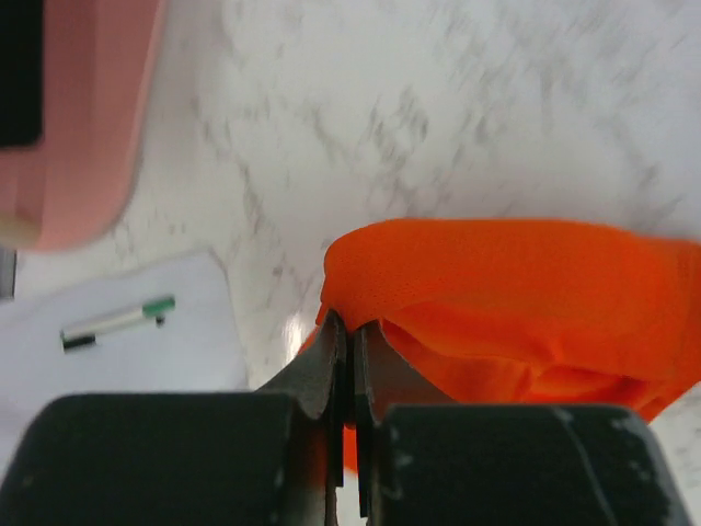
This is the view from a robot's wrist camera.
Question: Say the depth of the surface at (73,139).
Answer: About 17.7 in.

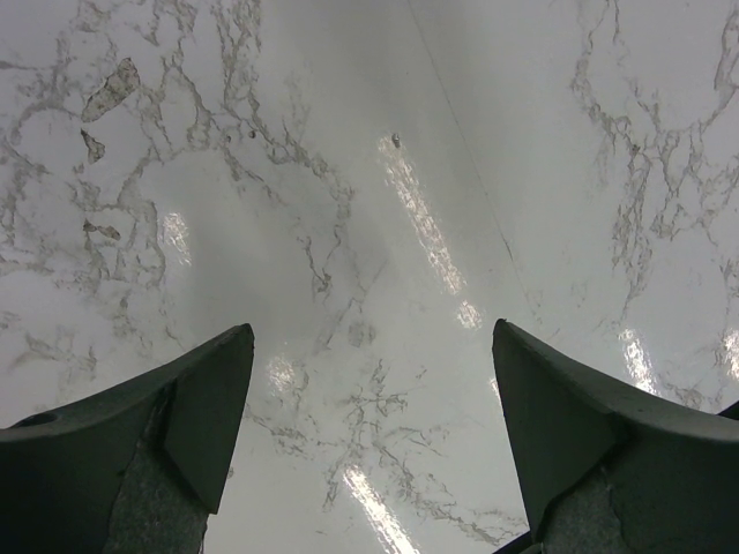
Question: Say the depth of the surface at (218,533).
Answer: About 8.6 in.

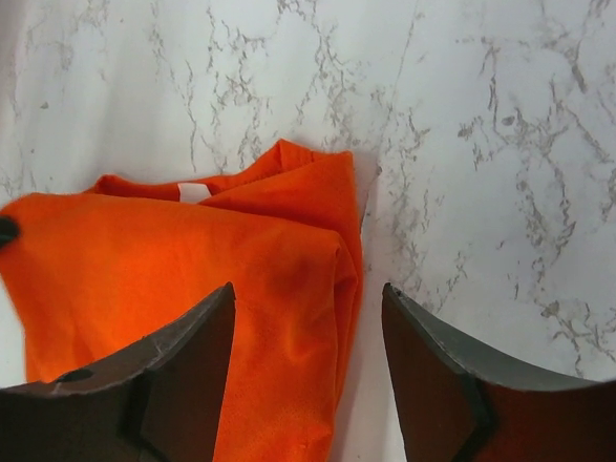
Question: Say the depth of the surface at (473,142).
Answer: About 6.4 in.

